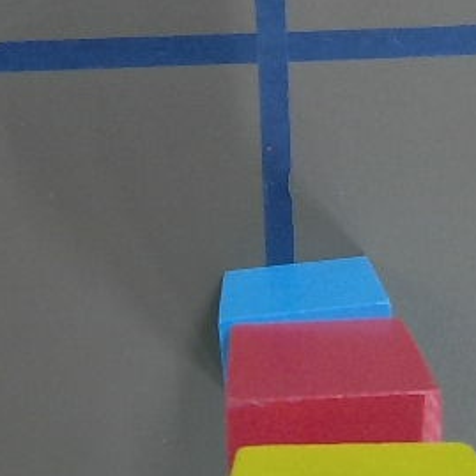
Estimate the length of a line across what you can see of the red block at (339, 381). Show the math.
Actual size ≈ 4.9 cm
Endpoints: (226, 394), (430, 372)
Apparent size = √((430 − 226)² + (394 − 372)²) = 205 px
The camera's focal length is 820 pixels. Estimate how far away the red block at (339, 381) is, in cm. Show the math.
Distance = focal length × actual size ÷ apparent size = 820 × 4.9 ÷ 205 = 19.6 cm
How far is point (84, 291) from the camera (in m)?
0.28
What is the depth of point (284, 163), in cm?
27.8
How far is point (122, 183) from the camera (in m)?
0.28
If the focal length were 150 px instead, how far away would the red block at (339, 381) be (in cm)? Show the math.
Distance = focal length × actual size ÷ apparent size = 150 × 4.9 ÷ 205 = 3.6 cm
